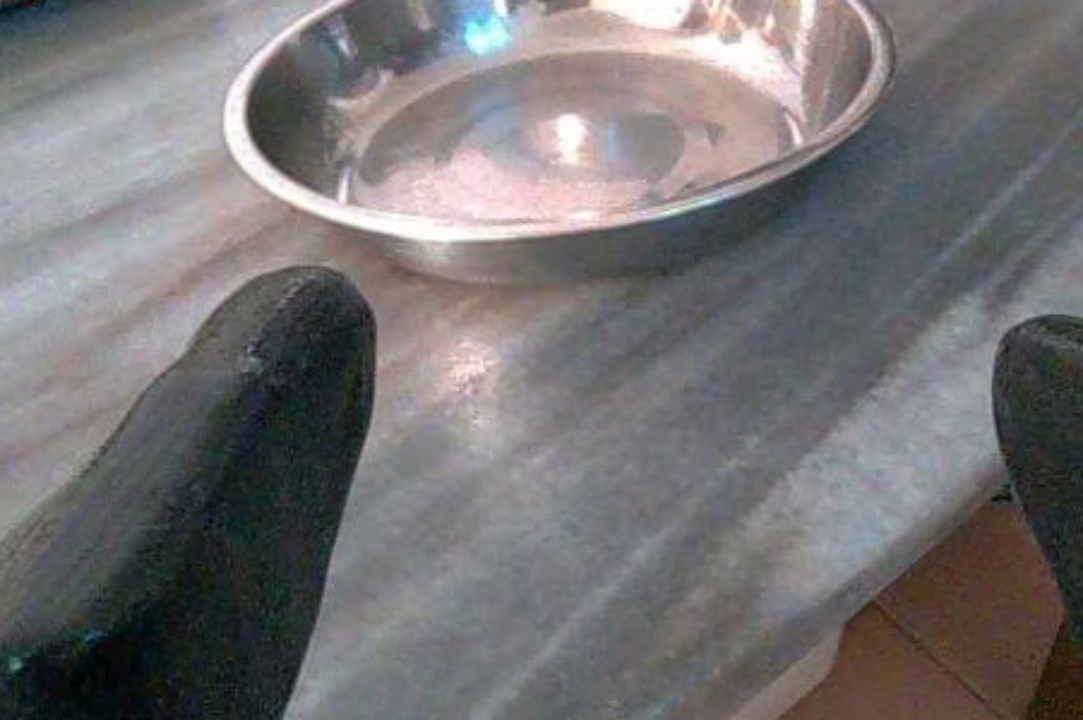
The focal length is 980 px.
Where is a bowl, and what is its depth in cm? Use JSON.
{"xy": [551, 109], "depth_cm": 25.6}
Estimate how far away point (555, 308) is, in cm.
19.5
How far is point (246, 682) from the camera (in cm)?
6.9
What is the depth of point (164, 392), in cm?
7.3
